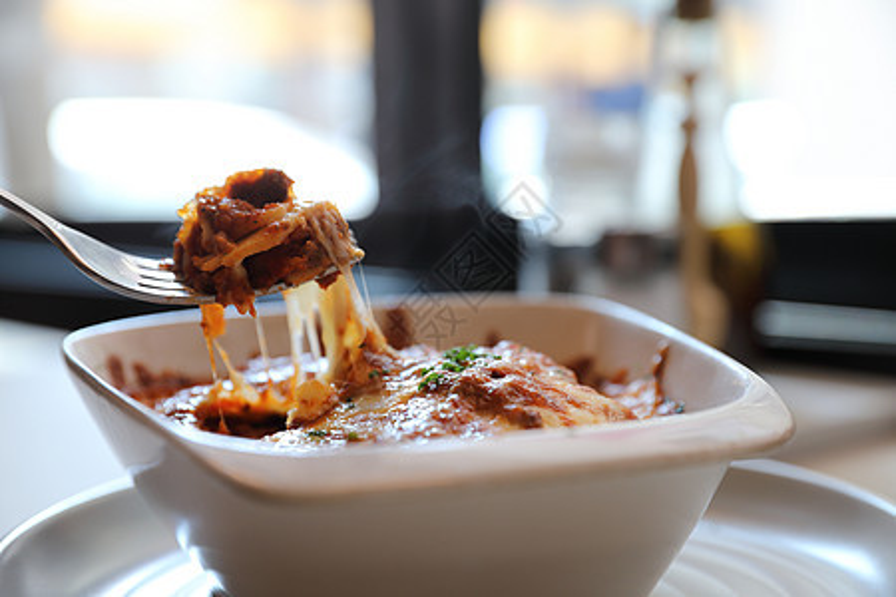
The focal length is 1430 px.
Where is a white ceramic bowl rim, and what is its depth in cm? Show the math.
Location: (464, 456)
Endpoints: (94, 391), (787, 432)
Apparent size = √((787 - 94)² + (432 - 391)²) = 694 px
Actual size ≈ 14.5 cm
Depth = focal length · actual size / apparent size = 1430 · 14.5 / 694 = 29.9 cm
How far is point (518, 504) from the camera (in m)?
0.31
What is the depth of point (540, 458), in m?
0.30
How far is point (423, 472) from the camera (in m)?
0.29
